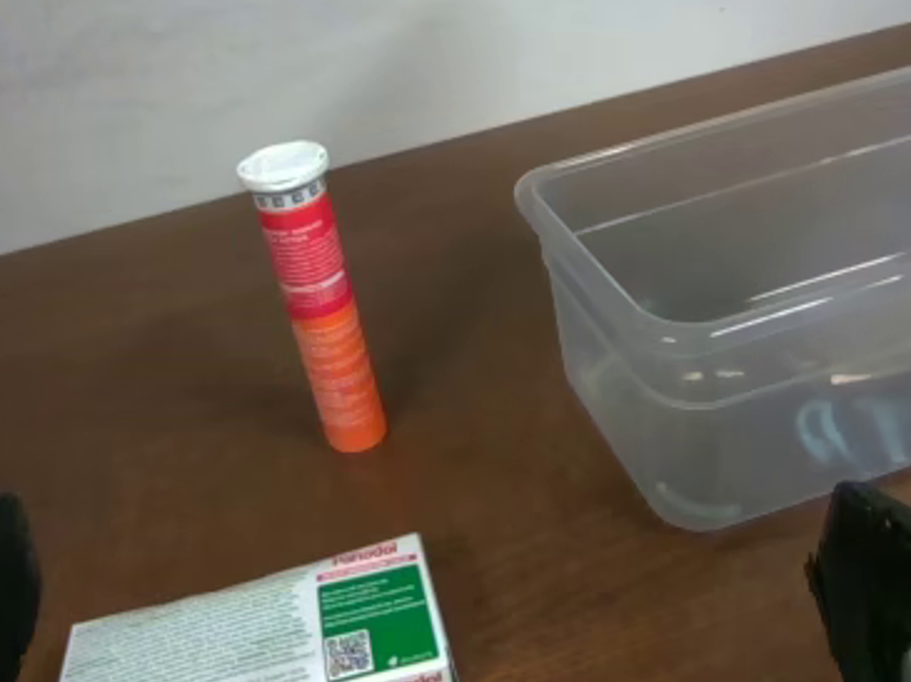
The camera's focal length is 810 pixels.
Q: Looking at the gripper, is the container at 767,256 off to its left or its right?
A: right
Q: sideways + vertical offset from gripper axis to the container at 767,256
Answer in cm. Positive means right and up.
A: (15.7, -10.1)
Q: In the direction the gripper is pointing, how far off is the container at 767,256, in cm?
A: 27.0
